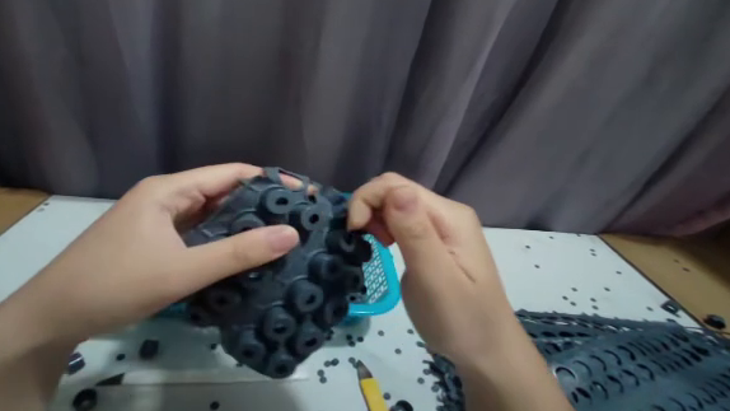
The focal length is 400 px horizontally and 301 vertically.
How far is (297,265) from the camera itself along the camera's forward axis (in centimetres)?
20.7

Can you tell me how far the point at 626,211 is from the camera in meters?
0.652

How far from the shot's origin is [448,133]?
0.450 metres

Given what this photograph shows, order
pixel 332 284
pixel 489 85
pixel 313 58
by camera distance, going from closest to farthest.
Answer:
1. pixel 332 284
2. pixel 313 58
3. pixel 489 85

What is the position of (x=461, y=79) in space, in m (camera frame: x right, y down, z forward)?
(0.102, -0.170, 0.391)

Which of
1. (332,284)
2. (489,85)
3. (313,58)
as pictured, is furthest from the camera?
(489,85)

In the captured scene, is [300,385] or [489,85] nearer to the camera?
[300,385]

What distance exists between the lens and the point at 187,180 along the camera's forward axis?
180mm

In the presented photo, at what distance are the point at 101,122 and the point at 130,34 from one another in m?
0.157

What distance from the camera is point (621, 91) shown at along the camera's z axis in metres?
0.471

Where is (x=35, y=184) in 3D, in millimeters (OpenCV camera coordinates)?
(-426, -31, 492)

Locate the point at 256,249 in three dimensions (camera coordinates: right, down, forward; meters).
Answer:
(-0.044, 0.023, 0.173)

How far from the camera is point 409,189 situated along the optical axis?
17.8 cm

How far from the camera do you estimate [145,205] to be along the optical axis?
16.8cm

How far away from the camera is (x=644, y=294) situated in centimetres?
58.3

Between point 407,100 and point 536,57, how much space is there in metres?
0.154

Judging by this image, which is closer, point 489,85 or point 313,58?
point 313,58

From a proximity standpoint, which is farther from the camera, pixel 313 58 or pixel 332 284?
pixel 313 58

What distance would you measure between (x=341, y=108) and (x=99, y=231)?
316 millimetres

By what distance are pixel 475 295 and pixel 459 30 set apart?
315mm

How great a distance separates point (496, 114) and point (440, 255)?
366mm

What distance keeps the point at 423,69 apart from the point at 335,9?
12.6 centimetres

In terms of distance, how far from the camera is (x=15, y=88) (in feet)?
1.260
